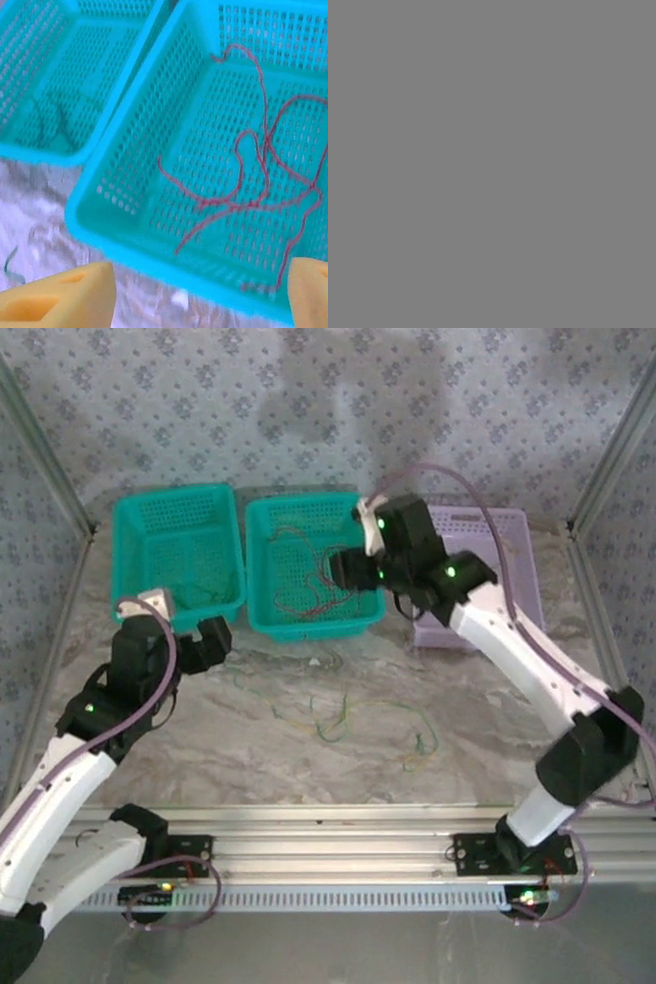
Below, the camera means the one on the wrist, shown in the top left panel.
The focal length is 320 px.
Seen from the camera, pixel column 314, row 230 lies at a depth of 0.326 m.
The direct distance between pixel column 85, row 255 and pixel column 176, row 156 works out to 0.169 m.
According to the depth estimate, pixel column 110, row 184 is 0.362 m from the camera.
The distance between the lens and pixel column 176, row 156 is 0.434 m.
